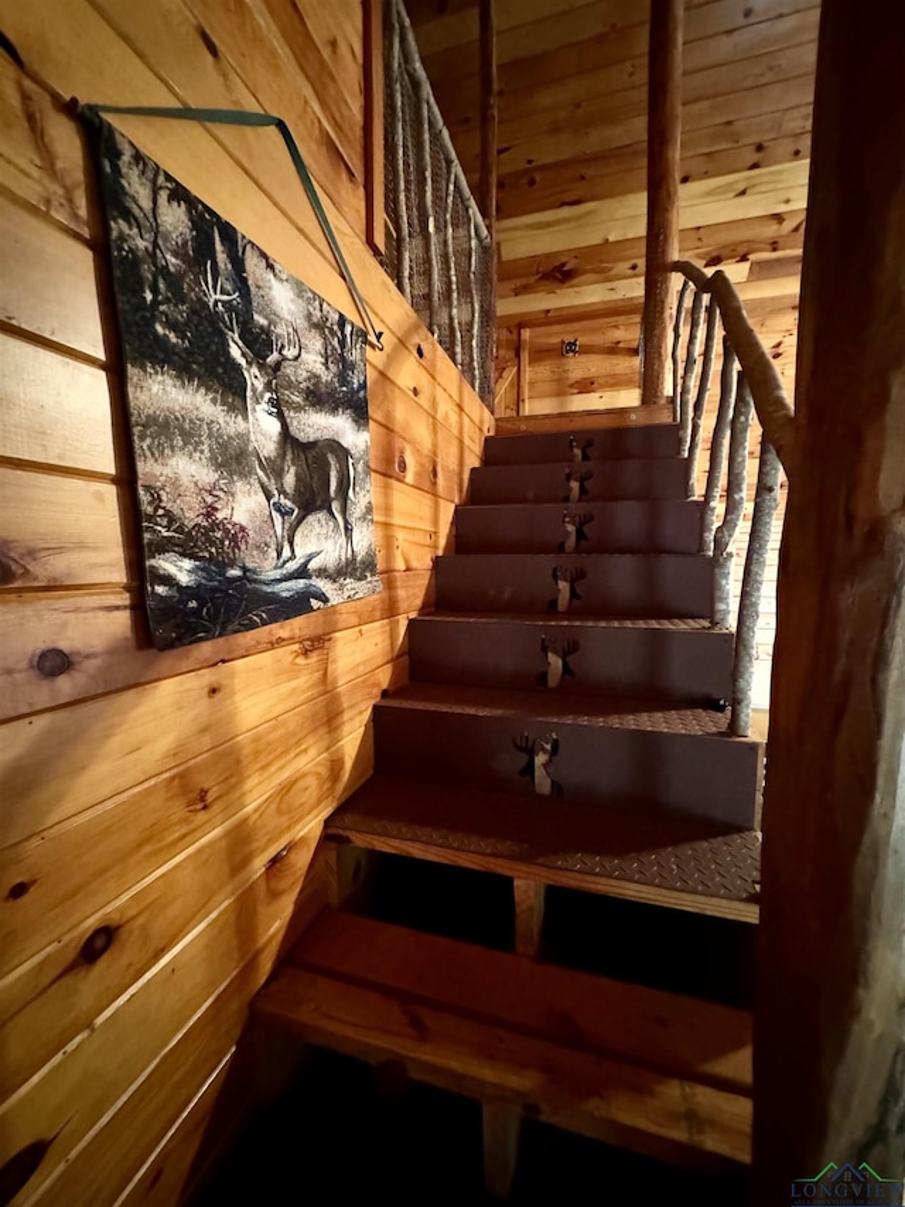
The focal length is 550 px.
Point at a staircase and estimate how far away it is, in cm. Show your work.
Position in the image: (559, 804)
Endpoints: (502, 1189), (593, 430)
Apparent size = √((593 − 502)² + (1189 − 430)²) = 764 px
Physical size ≈ 183.8 cm
Distance = focal length × physical size ÷ apparent size = 550 × 183.8 ÷ 764 = 132.3 cm
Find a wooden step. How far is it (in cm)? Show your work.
Position in the image: (522, 1035)
Endpoints: (280, 967), (747, 1098)
Apparent size = √((747 − 280)² + (1098 − 967)²) = 485 px
Physical size ≈ 90.2 cm
Distance = focal length × physical size ÷ apparent size = 550 × 90.2 ÷ 485 = 102.3 cm
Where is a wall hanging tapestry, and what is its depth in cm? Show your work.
Position in the image: (235, 413)
Endpoints: (103, 120), (286, 617)
Apparent size = √((286 − 103)² + (617 − 120)²) = 530 px
Physical size ≈ 91.2 cm
Distance = focal length × physical size ÷ apparent size = 550 × 91.2 ÷ 530 = 94.6 cm
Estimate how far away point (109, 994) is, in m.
0.813
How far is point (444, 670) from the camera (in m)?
1.731
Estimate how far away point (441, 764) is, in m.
1.481
